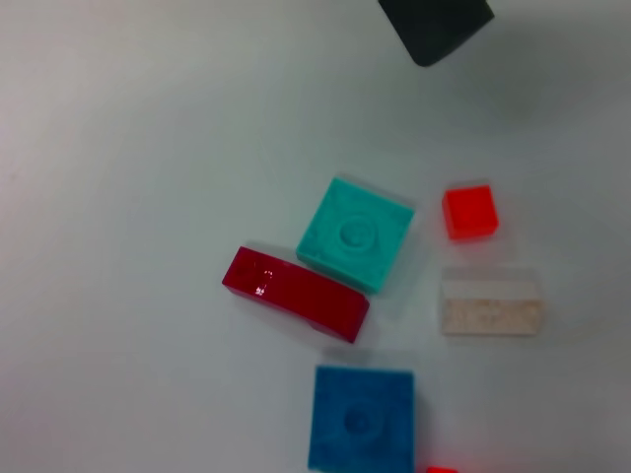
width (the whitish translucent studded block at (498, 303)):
2.2 cm
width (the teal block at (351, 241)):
3.1 cm
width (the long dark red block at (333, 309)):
1.6 cm
